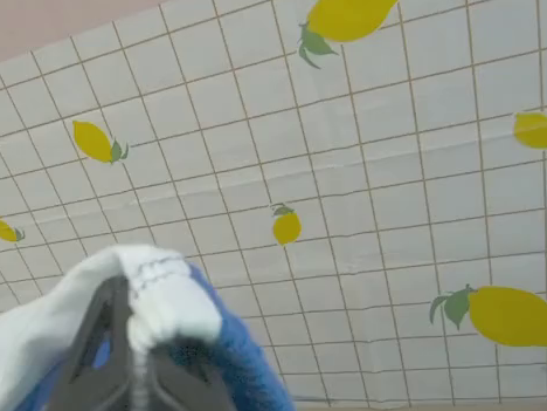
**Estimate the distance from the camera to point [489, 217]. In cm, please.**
62.3 cm

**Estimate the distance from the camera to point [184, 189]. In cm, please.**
64.5 cm

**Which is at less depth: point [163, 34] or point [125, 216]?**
point [163, 34]

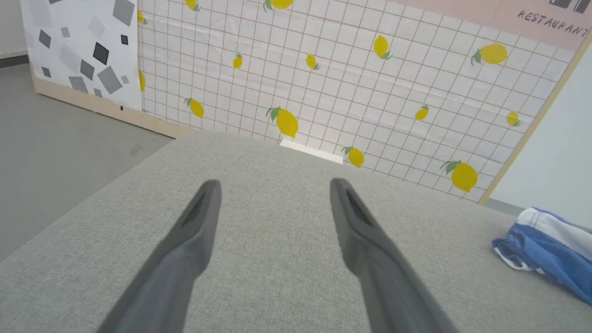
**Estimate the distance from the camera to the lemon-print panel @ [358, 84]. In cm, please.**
89.7 cm

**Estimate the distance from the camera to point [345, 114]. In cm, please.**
94.7 cm

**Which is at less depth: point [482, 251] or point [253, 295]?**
point [253, 295]

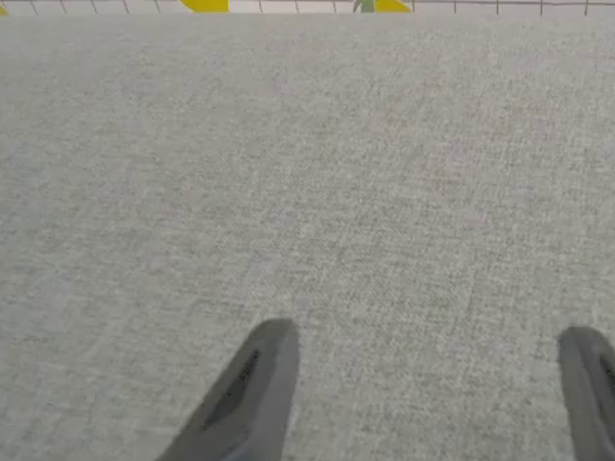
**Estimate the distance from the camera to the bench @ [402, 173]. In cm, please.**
17.5 cm

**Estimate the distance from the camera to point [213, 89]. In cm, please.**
23.7 cm

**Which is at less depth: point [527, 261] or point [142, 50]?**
point [527, 261]

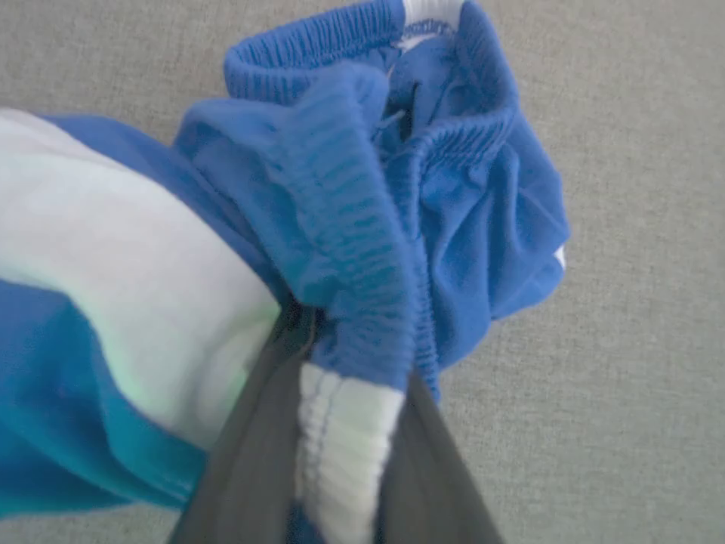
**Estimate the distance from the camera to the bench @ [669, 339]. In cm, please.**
17.3 cm

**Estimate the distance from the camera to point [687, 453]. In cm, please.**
17.1 cm

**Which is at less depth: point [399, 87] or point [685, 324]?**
point [399, 87]

